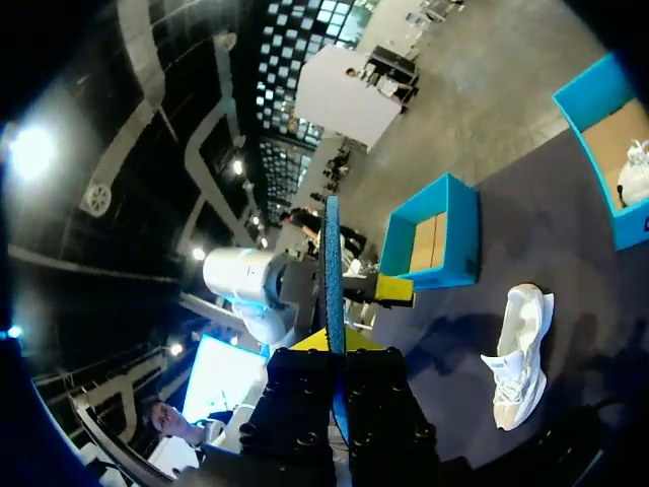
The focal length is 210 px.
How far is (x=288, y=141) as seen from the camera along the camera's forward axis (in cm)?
679.0

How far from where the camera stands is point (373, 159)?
5.499 metres

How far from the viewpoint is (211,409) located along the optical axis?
1213 millimetres

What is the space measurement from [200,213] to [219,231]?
1231mm

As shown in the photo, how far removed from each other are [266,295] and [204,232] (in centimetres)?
715.0

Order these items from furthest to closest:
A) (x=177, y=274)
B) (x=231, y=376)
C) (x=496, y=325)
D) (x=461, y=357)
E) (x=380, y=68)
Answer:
(x=177, y=274), (x=380, y=68), (x=231, y=376), (x=461, y=357), (x=496, y=325)

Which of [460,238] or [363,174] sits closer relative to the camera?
[460,238]

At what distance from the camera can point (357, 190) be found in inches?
236.37

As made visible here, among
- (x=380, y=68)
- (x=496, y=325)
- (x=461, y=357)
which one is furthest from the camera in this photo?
(x=380, y=68)

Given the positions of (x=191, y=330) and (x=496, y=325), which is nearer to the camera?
(x=496, y=325)

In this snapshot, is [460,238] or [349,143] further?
[349,143]

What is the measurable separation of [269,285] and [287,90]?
22.867 feet

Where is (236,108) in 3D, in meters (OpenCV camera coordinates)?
(-3.121, -4.325, 4.932)

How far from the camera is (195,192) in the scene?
5044 millimetres

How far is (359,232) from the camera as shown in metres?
4.609

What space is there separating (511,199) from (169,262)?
6.876m

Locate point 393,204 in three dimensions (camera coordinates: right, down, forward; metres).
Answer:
(0.881, -0.719, 3.286)

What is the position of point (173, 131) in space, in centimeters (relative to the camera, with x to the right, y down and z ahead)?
(-387.6, -277.5, 330.5)

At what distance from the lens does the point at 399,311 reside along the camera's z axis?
82.2cm

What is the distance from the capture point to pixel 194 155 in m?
4.352

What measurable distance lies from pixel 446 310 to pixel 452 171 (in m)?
1.938

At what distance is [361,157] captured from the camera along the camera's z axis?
6748mm

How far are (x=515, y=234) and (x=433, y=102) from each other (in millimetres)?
3679
